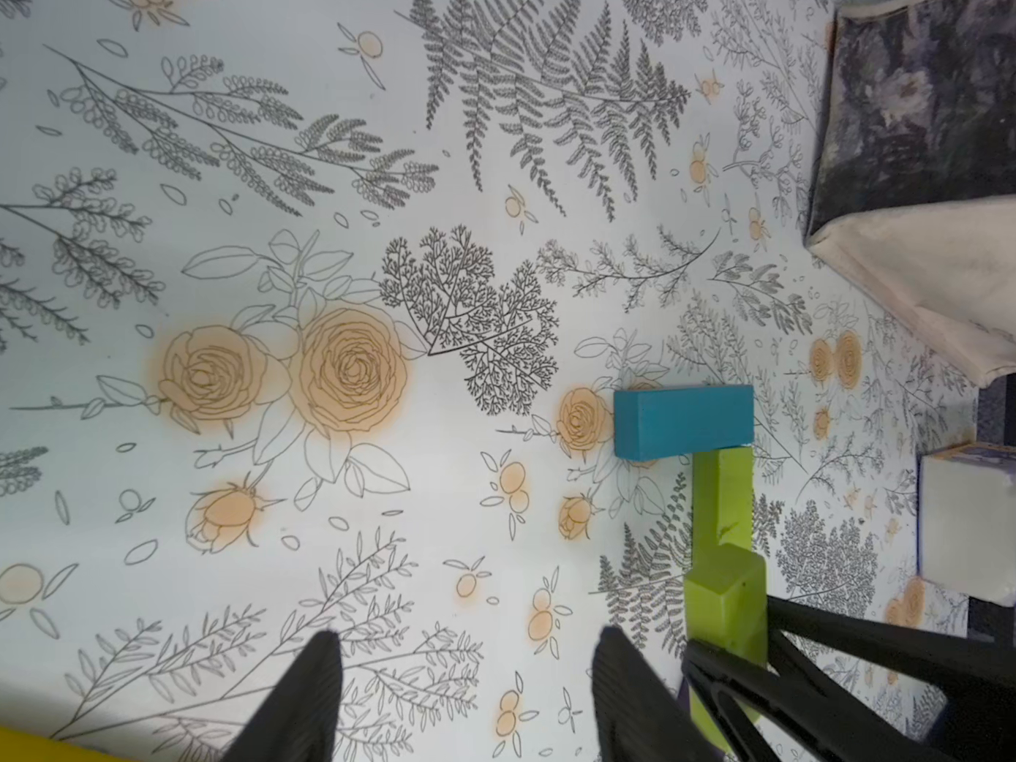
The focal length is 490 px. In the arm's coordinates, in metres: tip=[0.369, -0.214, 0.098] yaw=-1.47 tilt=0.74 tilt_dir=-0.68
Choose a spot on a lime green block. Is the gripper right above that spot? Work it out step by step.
Lime green block: pixel (723, 487)
Where the gripper would land: (330, 546)
Error right in the picture ≈ 0.193 m
Error up in the picture ≈ 0.002 m
Picture right, in the arm's axes = (cos(yaw), sin(yaw)) = (cos(-1.47), sin(-1.47)) = (0.101, -0.995)
Picture up, in the arm's axes = (-sin(yaw), cos(yaw)) = (0.995, 0.101)
Move = error right * picture right + error up * picture up = 0.193 * (0.101, -0.995) + 0.002 * (0.995, 0.101) = (0.021, -0.192) m
Goal = tip + move = (0.369, -0.214) + (0.021, -0.192) = (0.390, -0.406) m
Distance to move = sqrt(0.021^2 + (-0.192)^2) = 0.193 m
Lined up (within 0.02 m)? 0.193 >= 0.02, so no
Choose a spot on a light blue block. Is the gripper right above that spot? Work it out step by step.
Light blue block: pixel (669, 423)
Where the gripper would land: (330, 546)
Error right in the picture ≈ 0.150 m
Error up in the picture ≈ 0.033 m
Picture right, in the arm's axes = (cos(yaw), sin(yaw)) = (cos(-1.47), sin(-1.47)) = (0.101, -0.995)
Picture up, in the arm's axes = (-sin(yaw), cos(yaw)) = (0.995, 0.101)
Move = error right * picture right + error up * picture up = 0.150 * (0.101, -0.995) + 0.033 * (0.995, 0.101) = (0.048, -0.146) m
Goal = tip + move = (0.369, -0.214) + (0.048, -0.146) = (0.417, -0.360) m
Distance to move = sqrt(0.048^2 + (-0.146)^2) = 0.154 m
Lined up (within 0.02 m)? 0.154 >= 0.02, so no
